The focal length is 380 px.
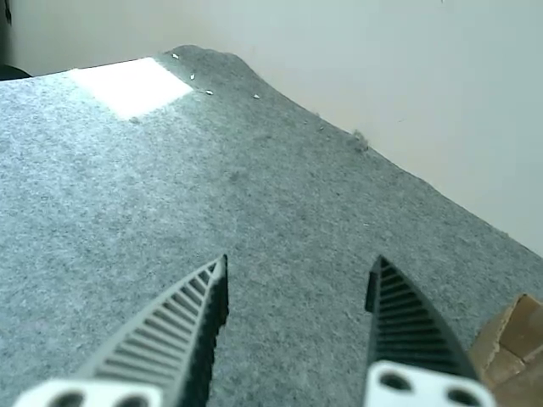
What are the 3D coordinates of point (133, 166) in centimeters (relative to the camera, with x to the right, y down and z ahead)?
(-12.9, -3.7, 36.4)

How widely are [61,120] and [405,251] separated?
37.4cm

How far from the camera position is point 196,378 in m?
0.09

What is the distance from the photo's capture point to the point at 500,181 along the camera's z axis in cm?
47.3

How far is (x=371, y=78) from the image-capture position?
515 mm

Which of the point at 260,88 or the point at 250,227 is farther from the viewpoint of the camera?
the point at 260,88

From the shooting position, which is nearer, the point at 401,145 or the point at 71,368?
the point at 71,368

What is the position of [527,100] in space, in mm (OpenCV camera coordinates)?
(280, -114, 416)

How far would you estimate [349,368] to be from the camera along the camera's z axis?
29.4 centimetres

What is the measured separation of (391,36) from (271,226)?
29.1cm

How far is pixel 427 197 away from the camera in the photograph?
0.48 meters

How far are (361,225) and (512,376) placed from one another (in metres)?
0.19

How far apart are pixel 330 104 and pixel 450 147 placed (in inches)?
7.15

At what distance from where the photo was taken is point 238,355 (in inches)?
11.02

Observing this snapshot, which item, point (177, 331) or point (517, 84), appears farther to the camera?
point (517, 84)

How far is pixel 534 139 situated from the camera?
1.413 ft

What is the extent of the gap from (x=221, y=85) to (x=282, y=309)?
13.12 inches

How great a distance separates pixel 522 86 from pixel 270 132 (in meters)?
0.28

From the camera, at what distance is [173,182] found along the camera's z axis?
368 mm

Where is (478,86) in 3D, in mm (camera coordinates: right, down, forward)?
(239, -137, 439)

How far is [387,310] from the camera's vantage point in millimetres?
105

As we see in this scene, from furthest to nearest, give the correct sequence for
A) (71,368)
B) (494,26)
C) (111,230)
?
(494,26) > (111,230) > (71,368)

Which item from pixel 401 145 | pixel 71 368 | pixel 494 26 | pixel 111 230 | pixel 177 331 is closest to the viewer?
pixel 177 331
